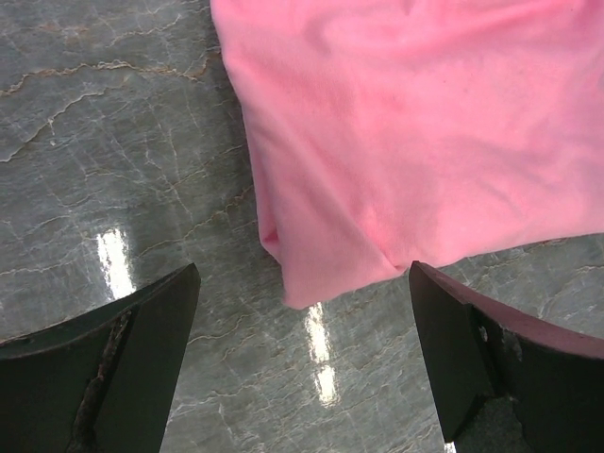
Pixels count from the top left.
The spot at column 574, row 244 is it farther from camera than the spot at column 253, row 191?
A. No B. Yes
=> B.
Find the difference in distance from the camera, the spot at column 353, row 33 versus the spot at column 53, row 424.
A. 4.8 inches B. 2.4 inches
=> A.
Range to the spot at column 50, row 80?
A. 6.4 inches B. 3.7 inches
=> A.
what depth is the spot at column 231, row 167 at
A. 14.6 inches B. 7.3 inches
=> B.
